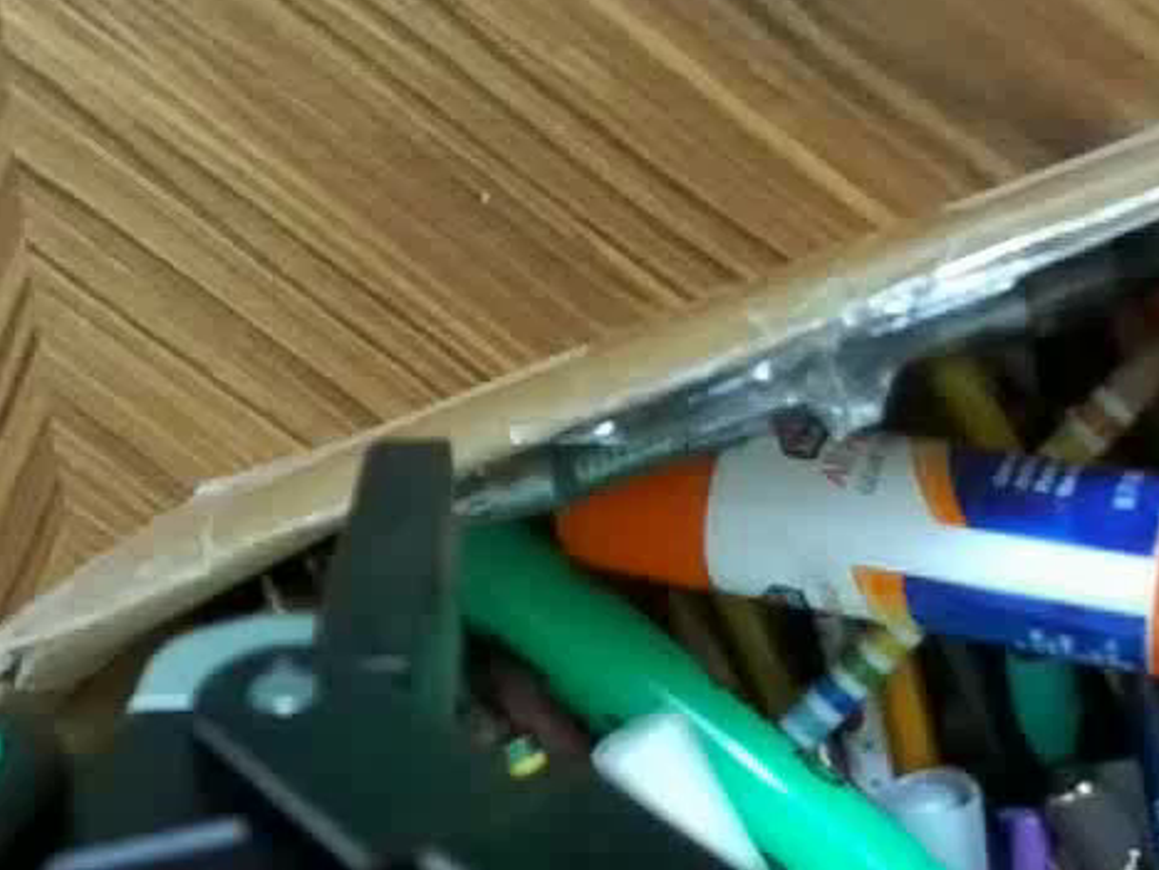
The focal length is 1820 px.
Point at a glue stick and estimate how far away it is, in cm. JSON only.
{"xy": [1001, 549], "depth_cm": 23.7}
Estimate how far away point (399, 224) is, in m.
0.300
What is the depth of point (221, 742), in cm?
11.1
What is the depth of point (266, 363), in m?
0.302
